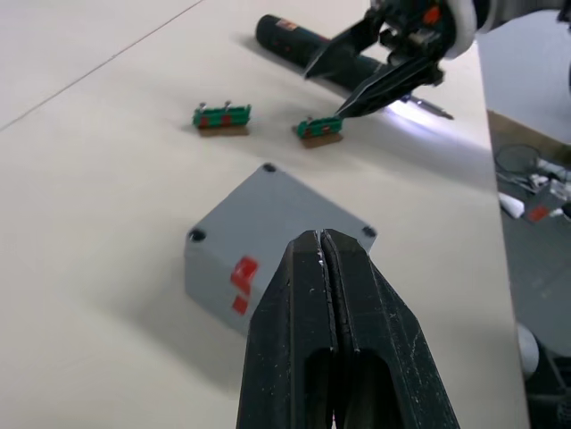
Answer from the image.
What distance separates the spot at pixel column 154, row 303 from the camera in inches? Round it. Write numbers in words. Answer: seven inches
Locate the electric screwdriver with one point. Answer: column 298, row 40
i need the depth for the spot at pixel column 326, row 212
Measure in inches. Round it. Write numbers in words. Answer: eight inches
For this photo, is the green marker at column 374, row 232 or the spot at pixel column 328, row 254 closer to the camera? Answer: not in frame
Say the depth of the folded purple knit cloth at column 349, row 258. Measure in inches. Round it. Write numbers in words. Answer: not in this picture
